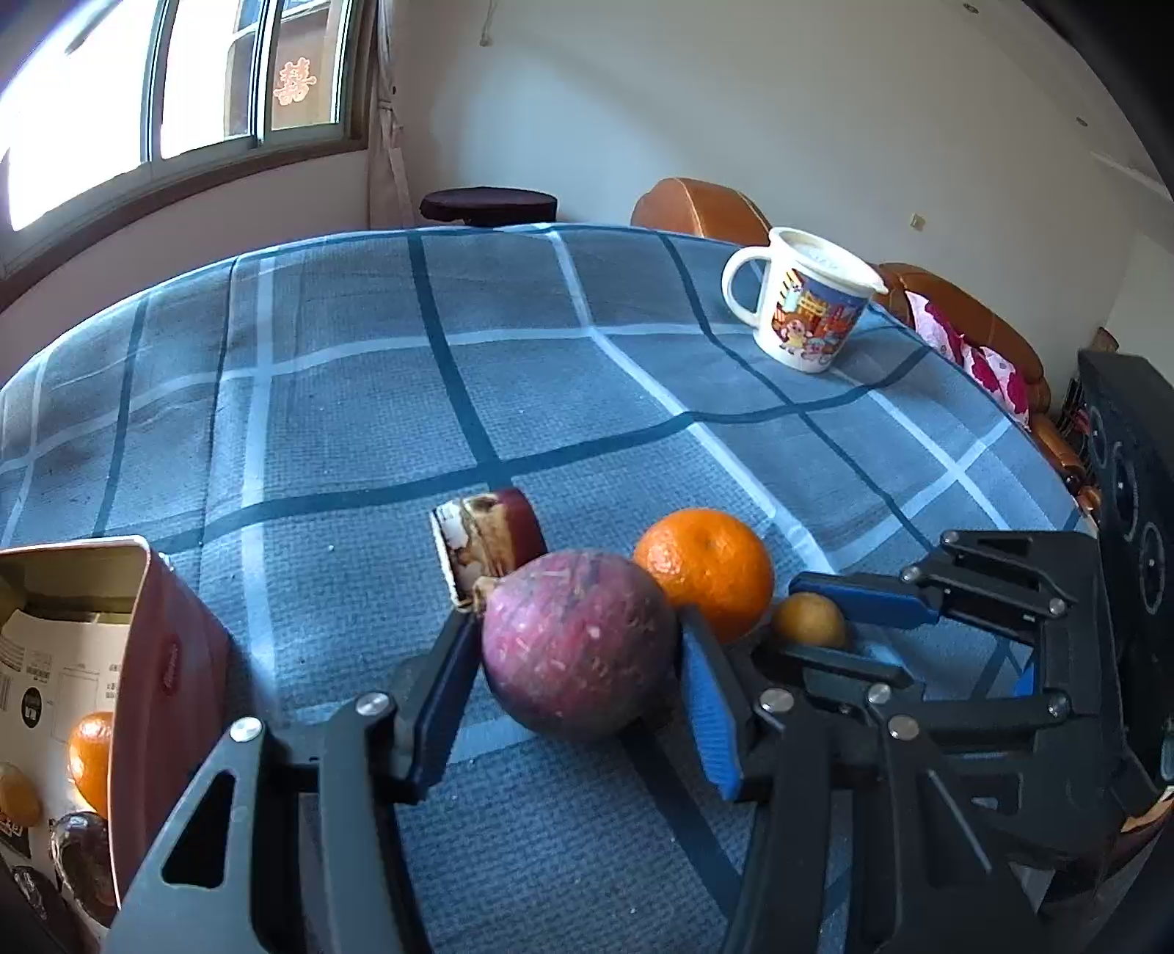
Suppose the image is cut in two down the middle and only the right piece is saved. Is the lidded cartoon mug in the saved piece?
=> yes
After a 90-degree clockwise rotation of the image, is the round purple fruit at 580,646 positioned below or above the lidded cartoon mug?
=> above
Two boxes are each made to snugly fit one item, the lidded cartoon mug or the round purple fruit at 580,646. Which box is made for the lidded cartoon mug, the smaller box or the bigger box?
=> the bigger box
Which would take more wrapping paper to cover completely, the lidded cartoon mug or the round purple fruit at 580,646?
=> the lidded cartoon mug
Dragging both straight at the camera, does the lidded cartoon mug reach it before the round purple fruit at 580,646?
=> no
